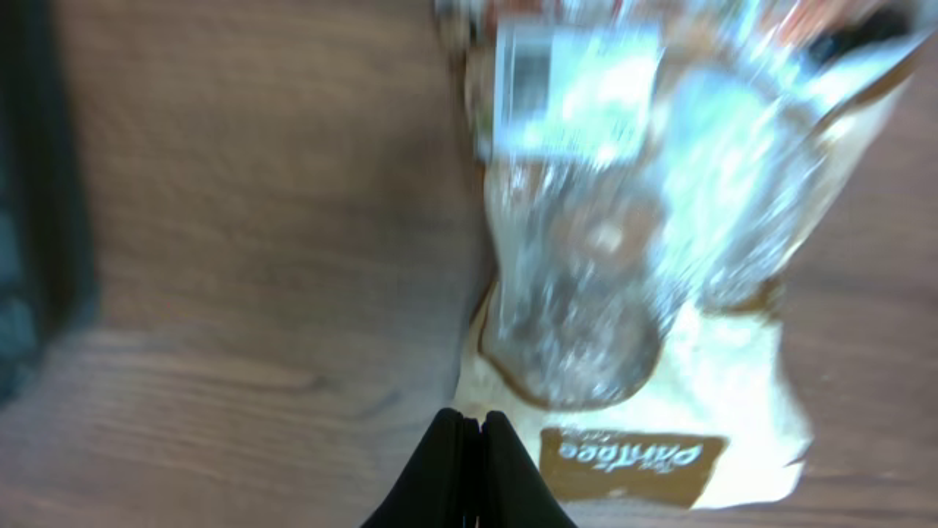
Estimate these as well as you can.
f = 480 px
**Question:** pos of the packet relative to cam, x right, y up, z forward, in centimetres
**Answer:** [6.6, 4.7, 15.2]

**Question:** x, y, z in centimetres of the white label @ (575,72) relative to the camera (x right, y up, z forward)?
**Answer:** [3.2, 6.0, 14.7]

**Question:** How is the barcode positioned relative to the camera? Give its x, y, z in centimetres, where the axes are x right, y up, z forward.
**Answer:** [1.8, 5.9, 14.9]

